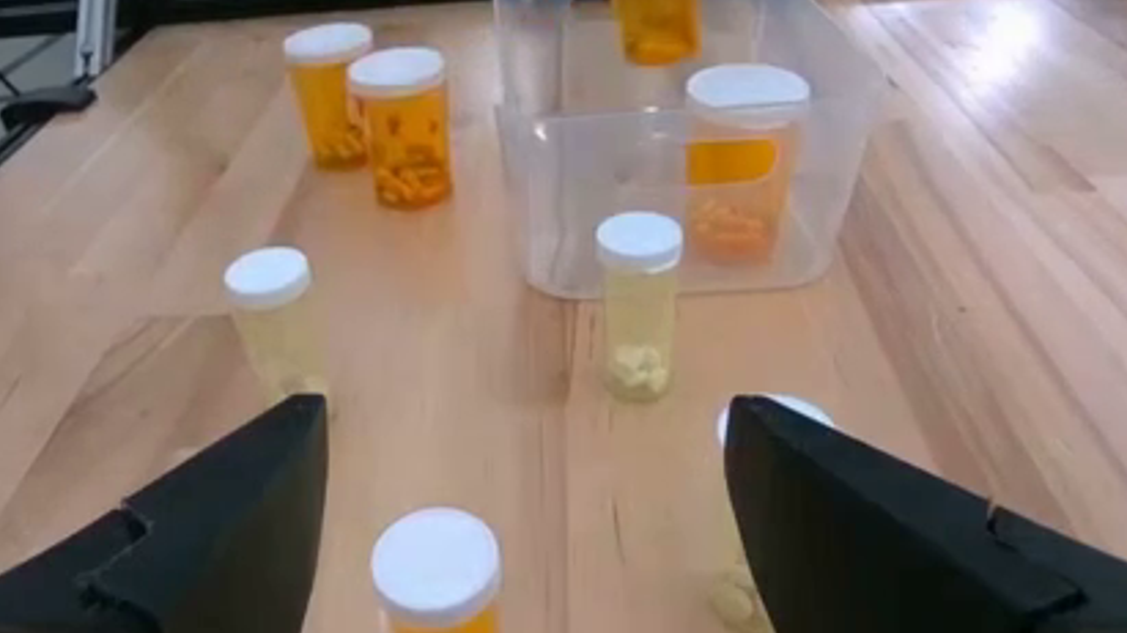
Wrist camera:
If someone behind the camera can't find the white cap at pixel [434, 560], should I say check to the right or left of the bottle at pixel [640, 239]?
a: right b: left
b
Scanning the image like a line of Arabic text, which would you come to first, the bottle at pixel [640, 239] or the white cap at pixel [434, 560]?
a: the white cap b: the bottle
b
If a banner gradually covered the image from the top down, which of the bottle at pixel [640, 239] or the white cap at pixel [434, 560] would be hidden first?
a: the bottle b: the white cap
a
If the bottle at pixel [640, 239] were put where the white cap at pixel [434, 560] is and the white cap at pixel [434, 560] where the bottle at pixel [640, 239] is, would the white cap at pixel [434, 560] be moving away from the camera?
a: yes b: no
a
